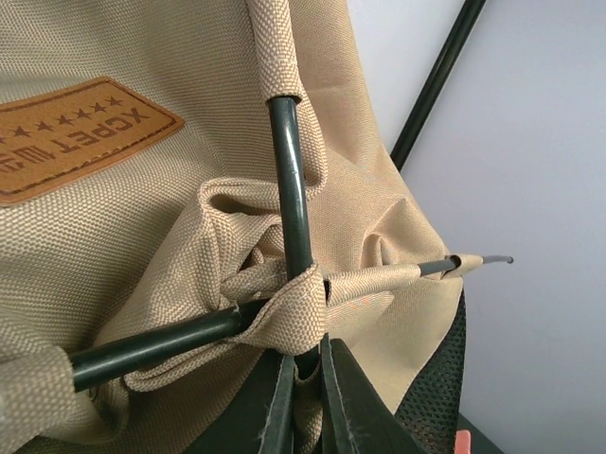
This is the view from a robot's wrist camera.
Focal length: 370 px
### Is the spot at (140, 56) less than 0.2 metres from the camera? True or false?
True.

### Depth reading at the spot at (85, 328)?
0.094 metres.

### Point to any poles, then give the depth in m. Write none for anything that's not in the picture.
(289, 181), 0.085 metres

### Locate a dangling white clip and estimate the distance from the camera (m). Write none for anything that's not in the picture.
none

